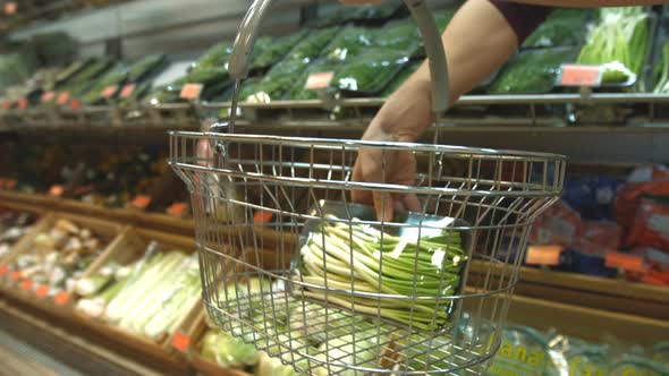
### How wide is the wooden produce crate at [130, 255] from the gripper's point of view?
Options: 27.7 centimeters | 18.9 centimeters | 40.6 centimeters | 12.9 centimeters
40.6 centimeters

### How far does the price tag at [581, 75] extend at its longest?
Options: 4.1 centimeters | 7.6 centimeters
7.6 centimeters

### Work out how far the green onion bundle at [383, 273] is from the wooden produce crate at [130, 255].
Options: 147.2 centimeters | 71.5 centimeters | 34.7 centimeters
147.2 centimeters

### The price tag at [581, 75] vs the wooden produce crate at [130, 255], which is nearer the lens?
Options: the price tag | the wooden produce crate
the price tag

